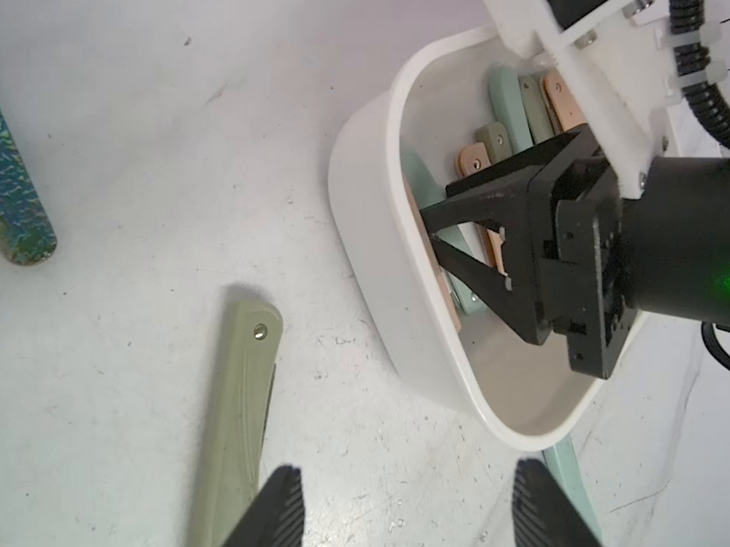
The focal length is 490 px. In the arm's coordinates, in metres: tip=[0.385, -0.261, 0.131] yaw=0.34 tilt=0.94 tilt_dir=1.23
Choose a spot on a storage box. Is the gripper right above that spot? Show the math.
Storage box: at (363, 232)
Going straight down, the gripper lands at: (390, 482)
Offset right in the picture ≈ 0.051 m (as if seen from straight overhead; perspective puts the point's pixel left of the landing spot)
Offset up in the picture ≈ 0.059 m
Picture right, in the arm's axes = (cos(yaw), sin(yaw)) = (cos(0.34), sin(0.34)) = (0.943, 0.333)
Picture up, in the arm's axes = (-sin(yaw), cos(yaw)) = (-0.333, 0.943)
Move = offset right * picture right + offset up * picture up = 0.051 * (0.943, 0.333) + 0.059 * (-0.333, 0.943) = (0.028, 0.073) m
Goal = tip + move = (0.385, -0.261) + (0.028, 0.073) = (0.413, -0.188) m
Length of the move = sqrt(0.028^2 + 0.073^2) = 0.078 m
Lined up (within 0.02 m)? 0.078 >= 0.02, so no
